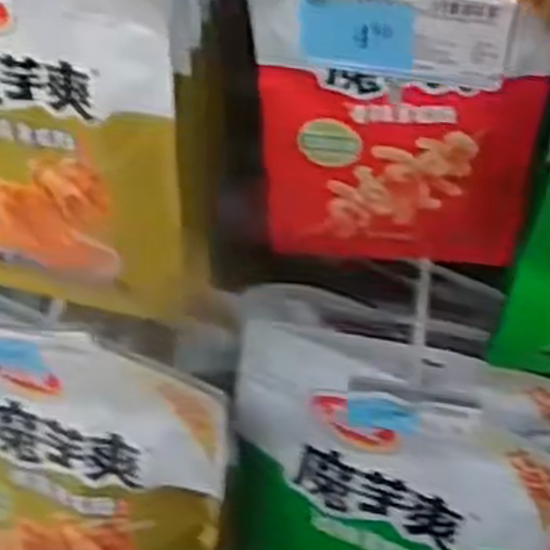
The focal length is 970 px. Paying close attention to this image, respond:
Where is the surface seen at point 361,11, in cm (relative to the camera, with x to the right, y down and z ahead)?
(3.3, -9.9, 36.5)

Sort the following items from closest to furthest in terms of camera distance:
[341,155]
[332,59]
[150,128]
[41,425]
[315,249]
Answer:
1. [332,59]
2. [150,128]
3. [341,155]
4. [315,249]
5. [41,425]

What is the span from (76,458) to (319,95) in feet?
1.155

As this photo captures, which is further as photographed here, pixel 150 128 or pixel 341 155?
pixel 341 155

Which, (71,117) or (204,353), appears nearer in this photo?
(71,117)

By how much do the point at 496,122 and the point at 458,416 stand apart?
0.590 feet

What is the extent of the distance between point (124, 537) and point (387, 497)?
217 mm

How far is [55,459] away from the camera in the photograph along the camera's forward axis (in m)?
0.761

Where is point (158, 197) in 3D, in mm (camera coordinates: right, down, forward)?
(-66, -44, 557)

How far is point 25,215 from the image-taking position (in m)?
0.595

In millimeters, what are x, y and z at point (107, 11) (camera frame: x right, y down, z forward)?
(-81, -128, 477)

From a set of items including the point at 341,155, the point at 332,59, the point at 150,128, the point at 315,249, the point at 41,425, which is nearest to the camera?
the point at 332,59

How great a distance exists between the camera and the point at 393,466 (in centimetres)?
70.1

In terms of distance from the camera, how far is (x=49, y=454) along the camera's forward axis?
760 mm

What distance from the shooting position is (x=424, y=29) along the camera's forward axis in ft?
1.195

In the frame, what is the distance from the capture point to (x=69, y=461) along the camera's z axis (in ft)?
2.477

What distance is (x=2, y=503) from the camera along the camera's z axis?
0.798m

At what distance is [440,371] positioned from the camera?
2.216 feet

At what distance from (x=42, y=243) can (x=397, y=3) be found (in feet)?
1.063

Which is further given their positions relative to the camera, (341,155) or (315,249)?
(315,249)

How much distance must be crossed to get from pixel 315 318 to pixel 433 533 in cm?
18.1

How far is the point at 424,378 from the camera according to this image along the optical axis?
681mm

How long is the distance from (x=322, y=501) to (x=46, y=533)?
0.231 metres
